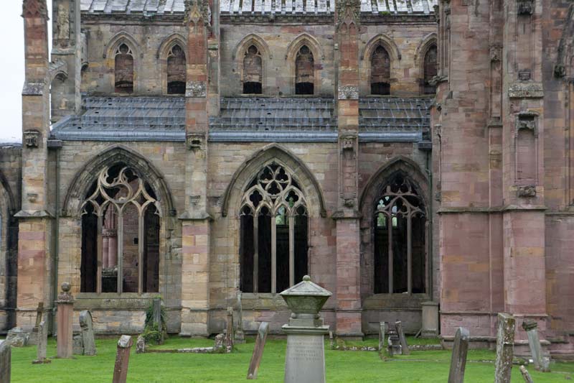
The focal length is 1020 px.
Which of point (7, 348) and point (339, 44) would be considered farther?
point (339, 44)

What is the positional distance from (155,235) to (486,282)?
17983mm

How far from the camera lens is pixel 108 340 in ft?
103

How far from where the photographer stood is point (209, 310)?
3180 centimetres

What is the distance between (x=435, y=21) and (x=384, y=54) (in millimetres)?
2218

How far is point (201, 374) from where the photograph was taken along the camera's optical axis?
21266mm

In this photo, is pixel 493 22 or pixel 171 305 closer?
pixel 493 22

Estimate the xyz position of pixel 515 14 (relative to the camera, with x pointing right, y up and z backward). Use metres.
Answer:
(5.48, 4.23, -24.41)

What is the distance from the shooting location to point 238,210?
3250 cm

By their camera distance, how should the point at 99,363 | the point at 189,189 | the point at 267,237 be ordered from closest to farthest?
the point at 99,363 → the point at 189,189 → the point at 267,237

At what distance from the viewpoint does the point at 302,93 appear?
38.7m

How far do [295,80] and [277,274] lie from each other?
7.59m

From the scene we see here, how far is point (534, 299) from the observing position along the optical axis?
78.4ft

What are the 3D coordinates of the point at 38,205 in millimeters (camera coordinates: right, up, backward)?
(-7717, -445, -31594)

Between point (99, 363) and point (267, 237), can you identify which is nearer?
point (99, 363)

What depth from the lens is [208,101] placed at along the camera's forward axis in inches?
1310

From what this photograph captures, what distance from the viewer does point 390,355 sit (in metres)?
25.0

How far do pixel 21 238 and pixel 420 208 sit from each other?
12658mm

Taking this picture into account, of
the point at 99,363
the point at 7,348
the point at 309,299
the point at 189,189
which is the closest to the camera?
the point at 7,348

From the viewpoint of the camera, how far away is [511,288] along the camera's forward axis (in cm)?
2416

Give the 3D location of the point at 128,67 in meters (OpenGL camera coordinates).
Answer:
(-5.97, 4.69, -38.44)

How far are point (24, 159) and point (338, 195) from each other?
9858 millimetres

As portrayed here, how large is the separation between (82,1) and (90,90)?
3622 millimetres
